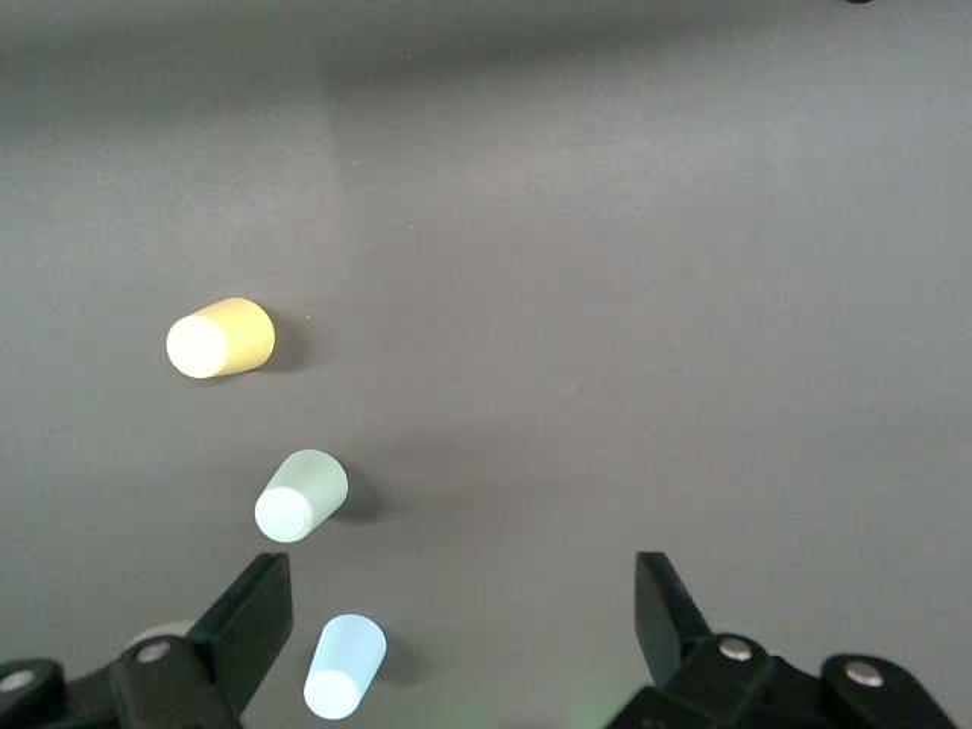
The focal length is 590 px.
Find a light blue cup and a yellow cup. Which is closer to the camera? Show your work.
Light blue cup: at (345, 665), depth ~ 59.7 cm
Yellow cup: at (220, 337), depth ~ 52.4 cm
Depths: 52.4 < 59.7
Answer: yellow cup
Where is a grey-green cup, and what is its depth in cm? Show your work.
Location: (301, 497)
Edge pixels: (268, 538), (333, 457)
Span in pixels = sqrt((333 - 268)**2 + (538 - 457)**2) = 104 px
Physical span ~ 10.4 cm
Depth = focal length * physical span / span in pixels = 590 * 10.4 / 104 = 59.0 cm
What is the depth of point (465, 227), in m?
0.57
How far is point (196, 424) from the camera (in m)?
0.63
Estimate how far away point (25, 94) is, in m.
0.56
